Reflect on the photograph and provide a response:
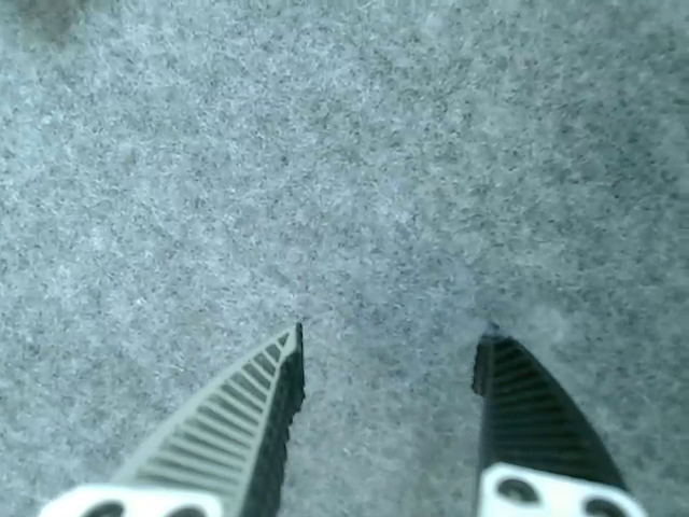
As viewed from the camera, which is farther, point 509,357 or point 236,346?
point 236,346

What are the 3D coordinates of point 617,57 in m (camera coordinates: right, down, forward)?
(0.079, -0.058, 0.140)

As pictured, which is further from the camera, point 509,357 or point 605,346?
point 605,346

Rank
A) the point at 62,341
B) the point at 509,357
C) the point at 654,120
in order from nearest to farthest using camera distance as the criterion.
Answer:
1. the point at 509,357
2. the point at 654,120
3. the point at 62,341

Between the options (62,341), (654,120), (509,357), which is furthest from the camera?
(62,341)

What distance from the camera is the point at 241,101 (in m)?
0.150

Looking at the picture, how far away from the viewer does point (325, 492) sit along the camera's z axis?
0.162 m

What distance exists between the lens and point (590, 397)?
0.499 ft

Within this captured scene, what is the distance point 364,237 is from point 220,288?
0.162 ft

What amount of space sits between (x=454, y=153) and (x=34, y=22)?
13.8 centimetres

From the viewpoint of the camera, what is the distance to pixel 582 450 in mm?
80

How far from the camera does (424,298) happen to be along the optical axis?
0.153m

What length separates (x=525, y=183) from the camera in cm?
14.7

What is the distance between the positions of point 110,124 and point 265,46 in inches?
2.15

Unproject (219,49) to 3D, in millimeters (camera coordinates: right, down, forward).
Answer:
(-38, -64, 149)

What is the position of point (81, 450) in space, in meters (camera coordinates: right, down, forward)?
(-0.090, 0.065, 0.167)

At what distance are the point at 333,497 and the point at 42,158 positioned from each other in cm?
14.5

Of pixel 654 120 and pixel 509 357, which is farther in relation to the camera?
pixel 654 120

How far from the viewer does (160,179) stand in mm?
154

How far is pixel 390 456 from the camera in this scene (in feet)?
0.522

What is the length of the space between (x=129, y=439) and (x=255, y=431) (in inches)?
3.93

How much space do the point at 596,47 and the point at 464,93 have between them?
39 mm

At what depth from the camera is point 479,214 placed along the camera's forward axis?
5.86 inches
